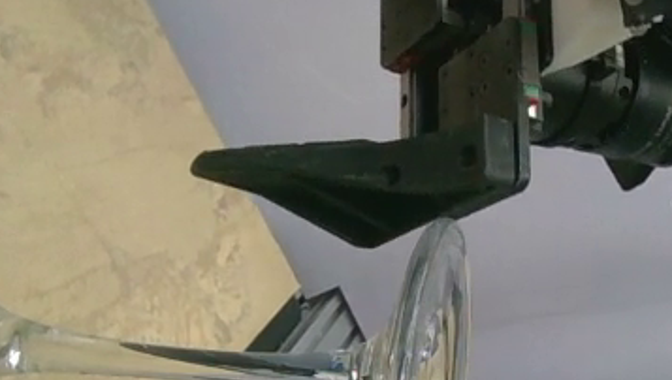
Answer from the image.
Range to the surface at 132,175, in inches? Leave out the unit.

25.1

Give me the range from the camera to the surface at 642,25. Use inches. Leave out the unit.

9.4

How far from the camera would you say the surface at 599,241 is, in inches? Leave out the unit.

29.6

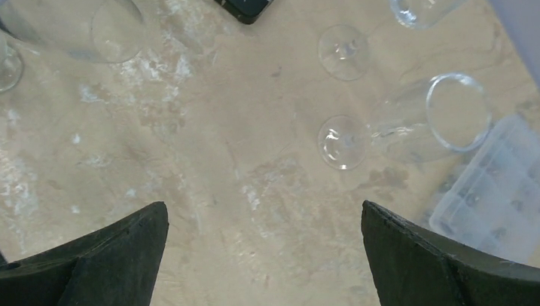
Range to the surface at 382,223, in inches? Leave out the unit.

4.7

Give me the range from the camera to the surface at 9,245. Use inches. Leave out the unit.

11.9

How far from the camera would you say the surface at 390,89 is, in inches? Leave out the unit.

17.1

